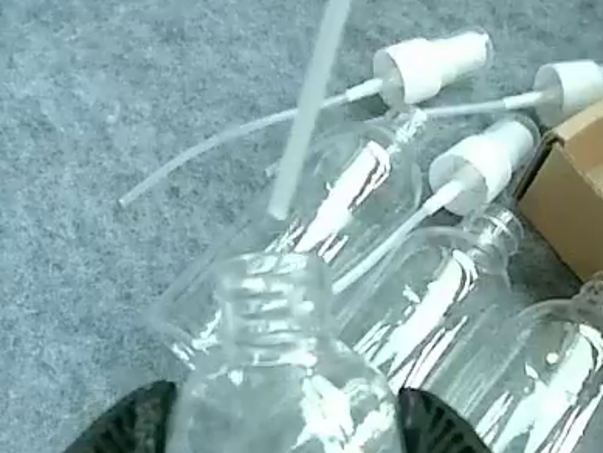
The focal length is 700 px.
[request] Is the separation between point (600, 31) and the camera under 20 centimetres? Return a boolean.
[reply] false
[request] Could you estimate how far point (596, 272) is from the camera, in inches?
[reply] I'd estimate 8.7 inches.
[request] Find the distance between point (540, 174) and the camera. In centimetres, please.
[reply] Maybe 22.5 centimetres.
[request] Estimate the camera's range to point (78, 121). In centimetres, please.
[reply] I'd estimate 26.3 centimetres.
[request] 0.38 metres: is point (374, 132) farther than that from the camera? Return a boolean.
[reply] false
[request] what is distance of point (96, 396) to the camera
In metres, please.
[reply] Estimated at 0.215 metres.
